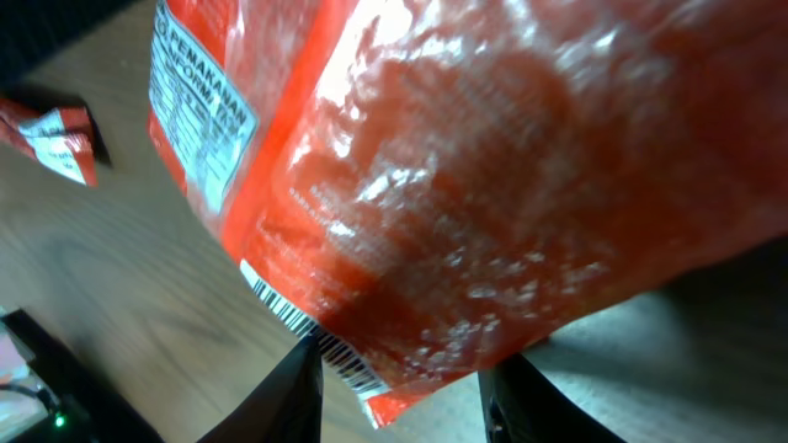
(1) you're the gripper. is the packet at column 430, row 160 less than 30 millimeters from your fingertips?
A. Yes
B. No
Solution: B
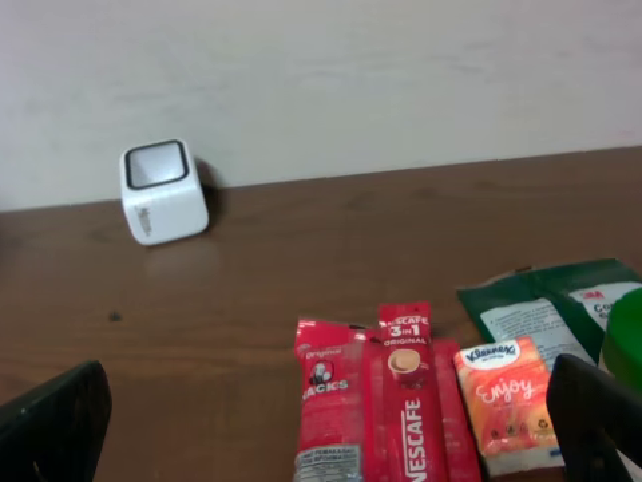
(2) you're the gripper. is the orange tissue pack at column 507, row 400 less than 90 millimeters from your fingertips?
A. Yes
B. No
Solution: B
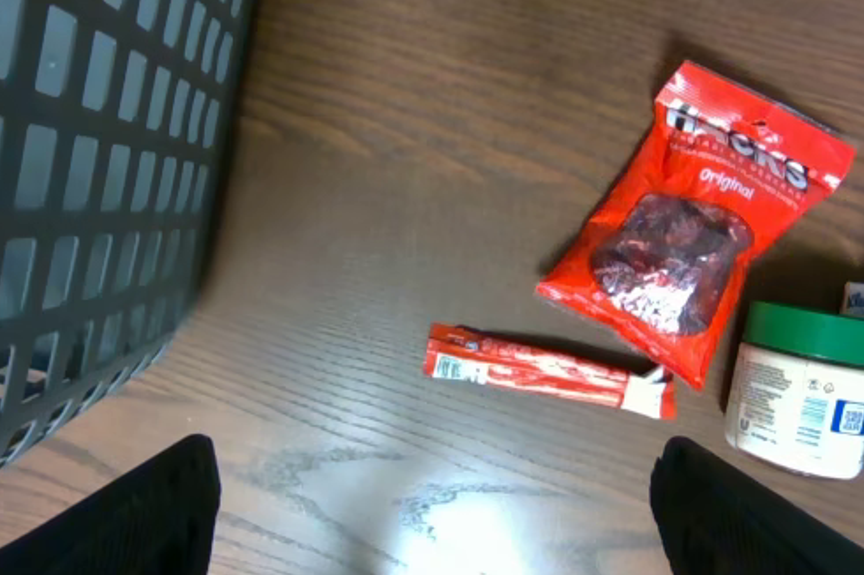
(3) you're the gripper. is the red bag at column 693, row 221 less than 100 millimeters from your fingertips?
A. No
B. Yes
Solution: A
